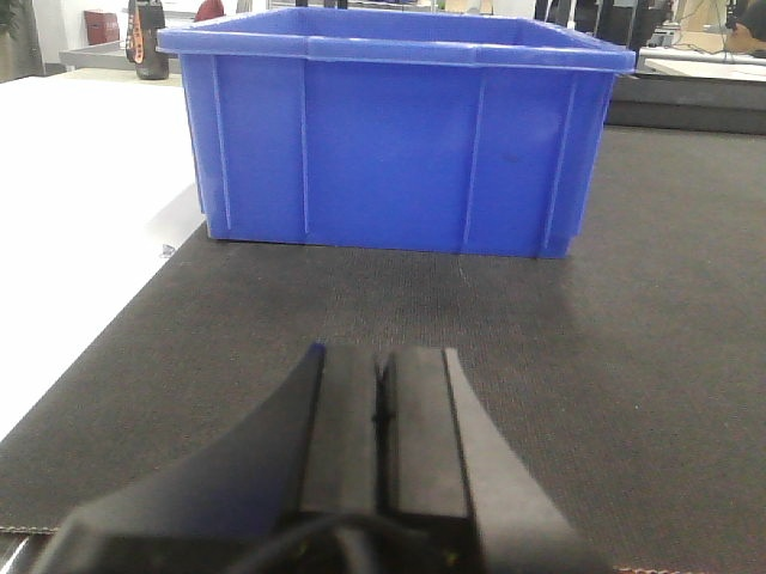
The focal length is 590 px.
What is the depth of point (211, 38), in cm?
44.3
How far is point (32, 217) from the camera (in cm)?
62.3
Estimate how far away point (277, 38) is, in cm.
43.5
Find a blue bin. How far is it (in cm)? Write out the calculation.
Pixel: (395, 133)
Edges: (188, 118), (599, 141)
Apparent span = sqrt((599 - 188)^2 + (141 - 118)^2) = 412 px
Real span: about 32.6 cm
Depth = focal length * real span / apparent span = 590 * 32.6 / 412 = 46.7 cm
